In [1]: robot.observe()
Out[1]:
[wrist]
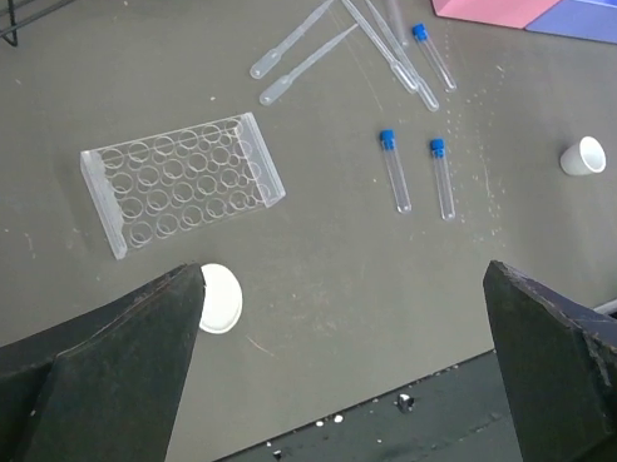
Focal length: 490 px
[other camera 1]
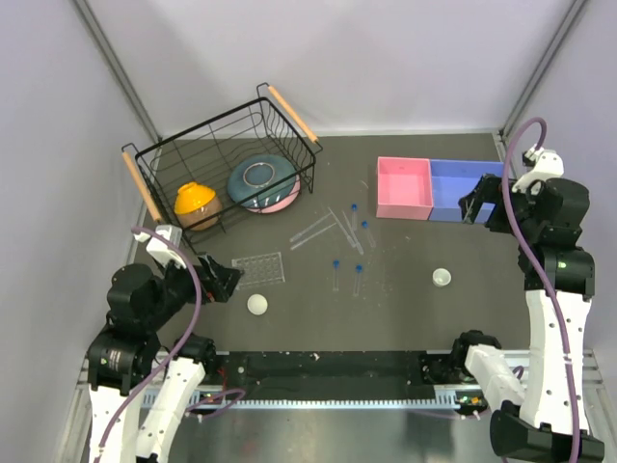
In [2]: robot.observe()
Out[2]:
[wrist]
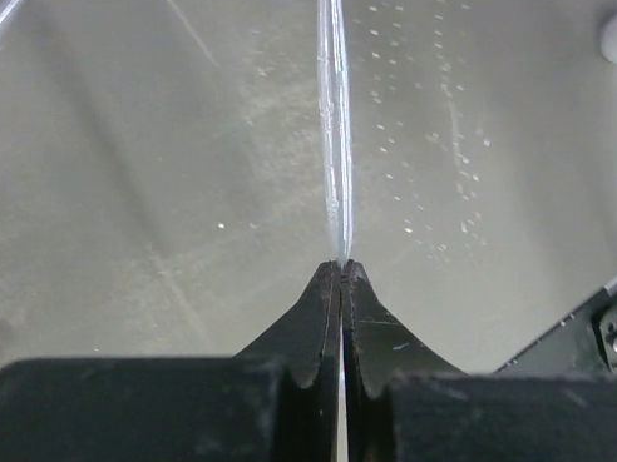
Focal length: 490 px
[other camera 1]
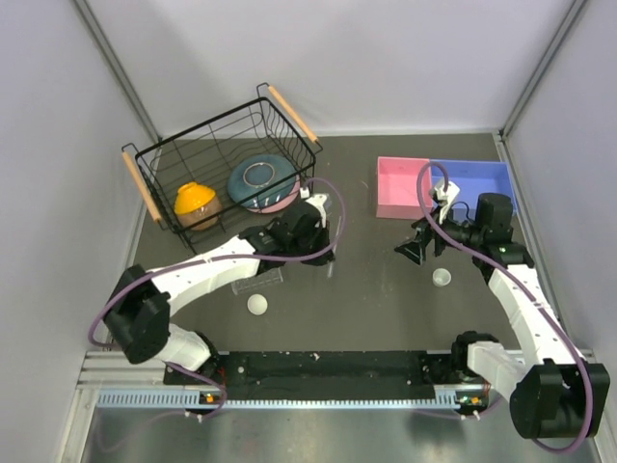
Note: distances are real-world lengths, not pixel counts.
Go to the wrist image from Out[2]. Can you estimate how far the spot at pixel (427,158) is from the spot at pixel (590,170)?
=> 144 mm
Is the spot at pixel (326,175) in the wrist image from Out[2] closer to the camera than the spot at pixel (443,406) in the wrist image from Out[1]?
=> yes
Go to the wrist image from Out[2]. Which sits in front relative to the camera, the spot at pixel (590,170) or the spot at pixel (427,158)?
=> the spot at pixel (427,158)
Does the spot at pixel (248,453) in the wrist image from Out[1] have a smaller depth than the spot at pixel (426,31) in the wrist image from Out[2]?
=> no
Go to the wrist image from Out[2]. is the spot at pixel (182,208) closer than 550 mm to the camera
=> yes
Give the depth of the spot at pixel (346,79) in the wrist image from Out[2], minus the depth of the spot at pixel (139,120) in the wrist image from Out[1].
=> -139 mm
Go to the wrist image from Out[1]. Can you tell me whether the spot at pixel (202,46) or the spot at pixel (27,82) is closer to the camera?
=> the spot at pixel (27,82)
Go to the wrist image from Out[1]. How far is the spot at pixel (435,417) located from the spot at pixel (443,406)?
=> 13 mm
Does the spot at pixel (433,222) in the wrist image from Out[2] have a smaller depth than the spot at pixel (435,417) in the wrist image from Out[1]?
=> yes
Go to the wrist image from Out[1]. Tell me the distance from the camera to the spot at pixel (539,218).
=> 559 mm
